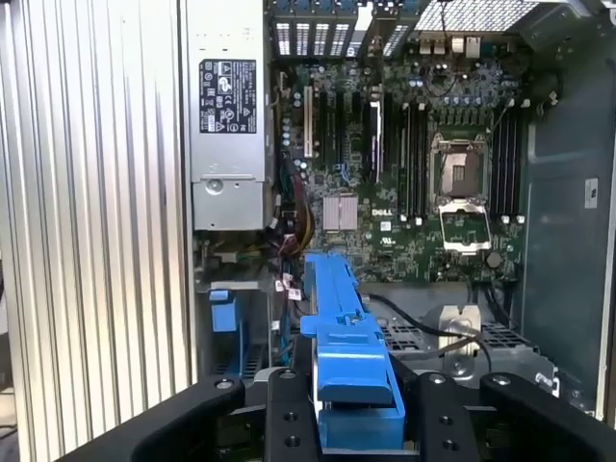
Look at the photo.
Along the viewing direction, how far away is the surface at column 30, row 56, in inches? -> 19.5 inches
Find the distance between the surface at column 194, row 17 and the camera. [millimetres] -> 330 millimetres
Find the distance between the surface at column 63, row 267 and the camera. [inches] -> 20.8 inches
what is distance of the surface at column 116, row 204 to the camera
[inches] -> 20.4 inches
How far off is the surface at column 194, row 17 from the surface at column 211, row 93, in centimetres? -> 6.6 centimetres
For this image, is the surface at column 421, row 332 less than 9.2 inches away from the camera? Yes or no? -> no
